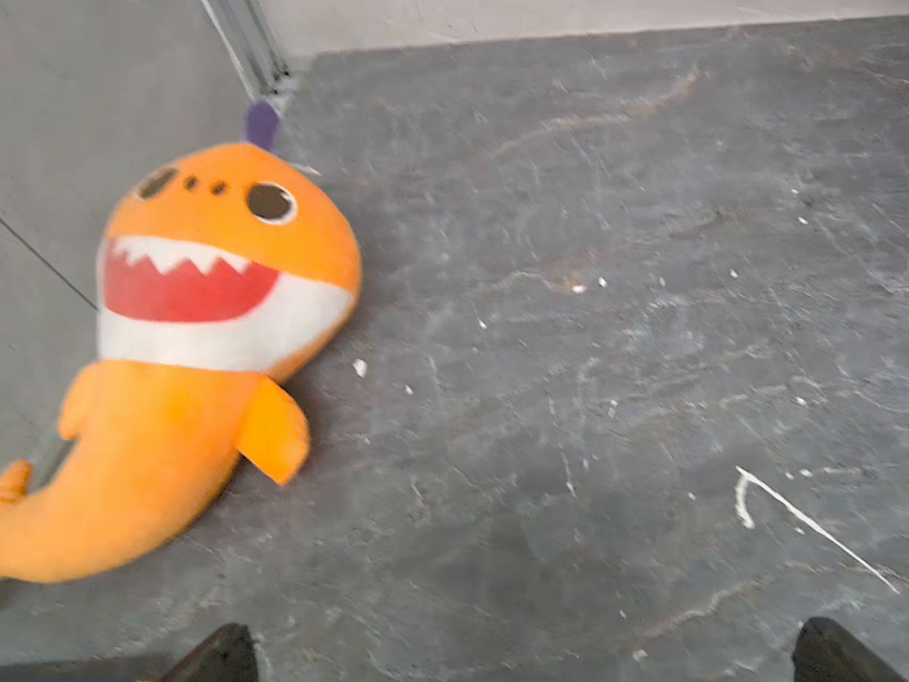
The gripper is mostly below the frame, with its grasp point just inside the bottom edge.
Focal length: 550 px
Does the TCP fall short of the orange shark toy at (190, 359) after 10 cm along its heading? Yes or no?
Yes
How far do I need to slide sideways to line up with the orange shark toy at (190, 359)? Answer in a sentence.
The side offset from the fingertips to the orange shark toy at (190, 359) works out to 14.2 cm left.
